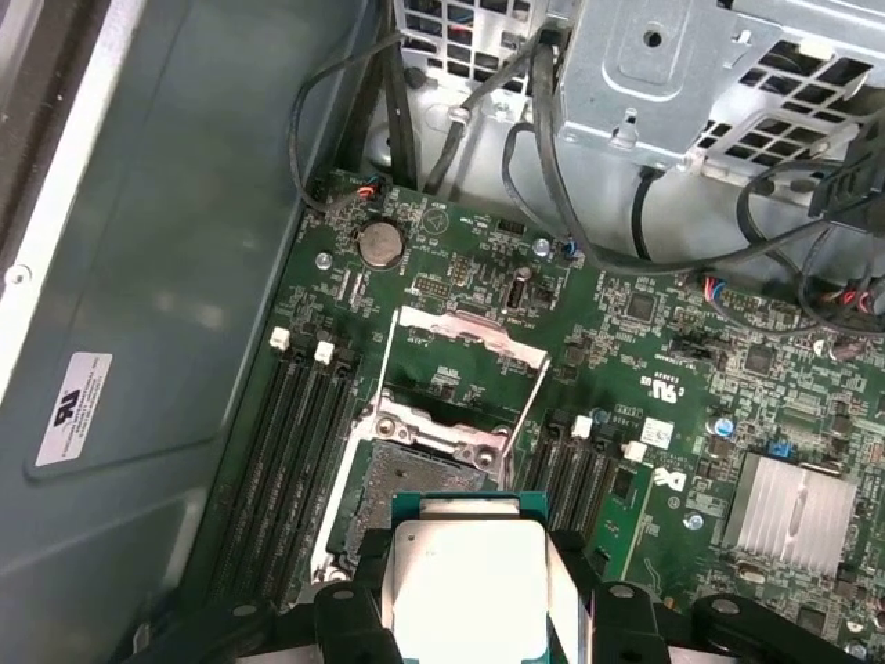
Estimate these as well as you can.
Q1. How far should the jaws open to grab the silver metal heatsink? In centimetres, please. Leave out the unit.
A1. 4.9

